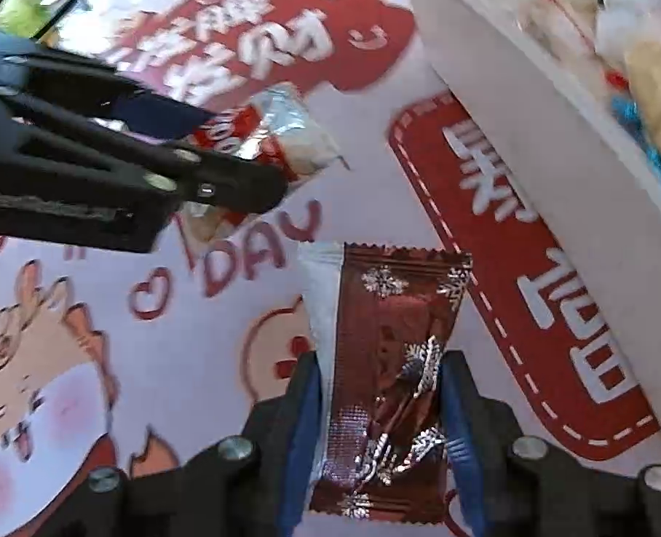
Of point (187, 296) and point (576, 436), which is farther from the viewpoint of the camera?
point (187, 296)

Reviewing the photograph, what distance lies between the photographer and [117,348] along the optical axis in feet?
0.709

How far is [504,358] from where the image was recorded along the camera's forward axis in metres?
0.165

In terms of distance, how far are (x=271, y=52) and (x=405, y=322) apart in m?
0.265

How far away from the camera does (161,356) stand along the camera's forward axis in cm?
20.7

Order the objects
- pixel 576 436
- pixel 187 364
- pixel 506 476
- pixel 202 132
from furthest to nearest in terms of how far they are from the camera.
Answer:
pixel 187 364 → pixel 202 132 → pixel 576 436 → pixel 506 476

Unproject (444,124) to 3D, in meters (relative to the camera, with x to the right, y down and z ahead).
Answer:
(0.061, -0.078, 0.227)

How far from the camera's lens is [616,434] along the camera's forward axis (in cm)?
13.8

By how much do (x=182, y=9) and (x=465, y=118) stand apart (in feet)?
1.135

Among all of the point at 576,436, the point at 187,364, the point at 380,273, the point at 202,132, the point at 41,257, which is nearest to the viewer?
the point at 380,273

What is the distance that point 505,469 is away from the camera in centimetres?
7.2

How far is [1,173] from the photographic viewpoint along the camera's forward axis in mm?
97

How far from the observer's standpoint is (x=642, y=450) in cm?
13.1

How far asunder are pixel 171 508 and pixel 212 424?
0.119m

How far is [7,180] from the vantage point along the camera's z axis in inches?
3.86

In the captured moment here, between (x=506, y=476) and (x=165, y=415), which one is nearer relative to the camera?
(x=506, y=476)

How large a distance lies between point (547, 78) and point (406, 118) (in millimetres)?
123

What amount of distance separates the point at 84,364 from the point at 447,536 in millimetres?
201

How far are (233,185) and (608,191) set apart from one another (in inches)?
4.80

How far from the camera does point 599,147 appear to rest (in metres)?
0.107

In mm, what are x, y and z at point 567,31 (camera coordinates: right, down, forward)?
(135, -138, 205)

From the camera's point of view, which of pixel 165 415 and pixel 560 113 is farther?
pixel 165 415

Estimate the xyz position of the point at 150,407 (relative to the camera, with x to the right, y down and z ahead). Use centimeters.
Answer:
(-8.8, 6.7, 19.6)
